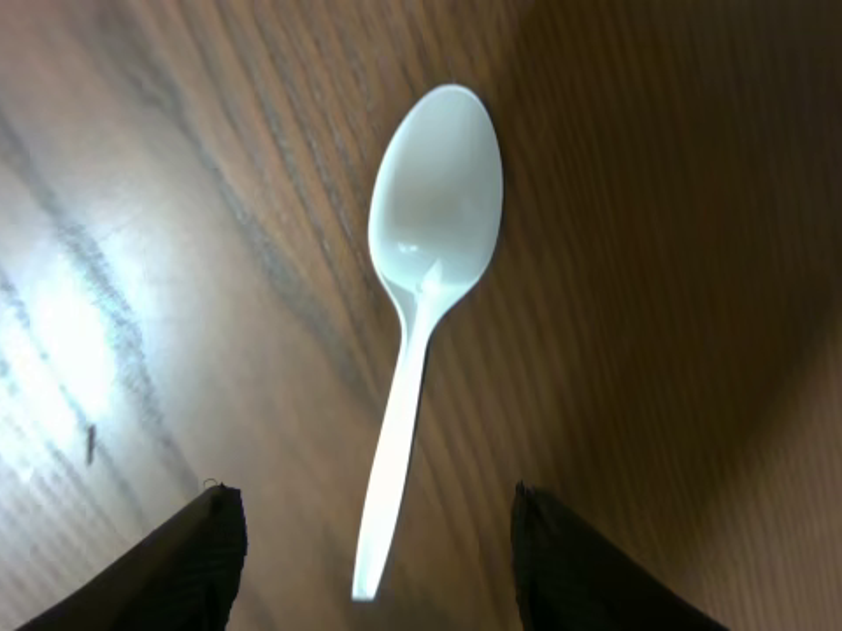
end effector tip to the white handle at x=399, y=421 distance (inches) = 3.4
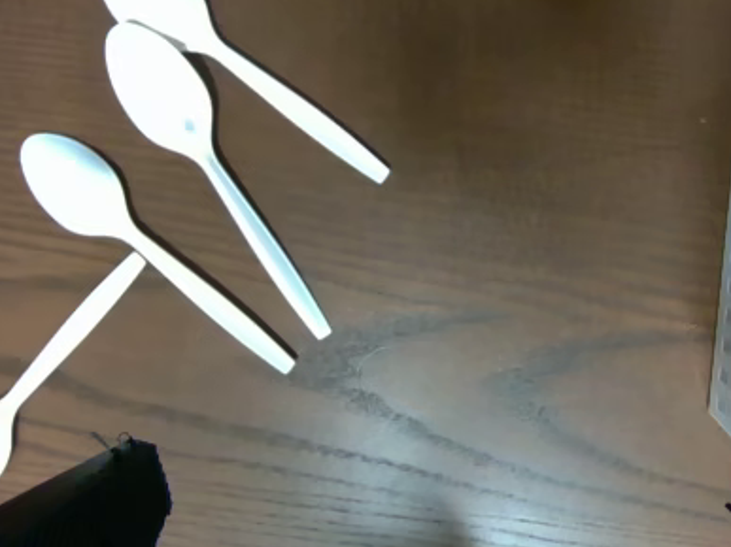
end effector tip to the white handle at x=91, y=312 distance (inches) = 10.3
